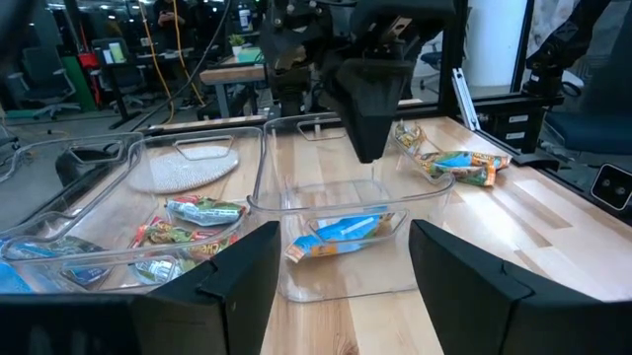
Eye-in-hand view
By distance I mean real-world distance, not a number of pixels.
Q: Measure point [27, 58] to point [54, 99], straight line. A rough figure will do.
A: I'd say 48cm.
Q: farther from camera: point [452, 295] or point [175, 258]?
A: I think point [175, 258].
Q: Let me know the depth of point [27, 58]. A rough figure will do.
A: 360cm.
Q: how far away is point [148, 320] from the camera in this shot
A rough figure will do.
A: Close to 4cm.
Q: Find the depth of point [54, 99]. A rough figure will do.
A: Its depth is about 384cm.
Q: What's the straight distance from point [148, 320] over to point [175, 258]? A rough figure will do.
A: Around 25cm, point to point.
Q: Which is the far one, point [405, 258] or point [456, 44]?
A: I'd go with point [456, 44].
Q: Estimate the distance that separates point [456, 44] and point [452, 295]. A rough figure will do.
A: Best guess: 74cm.
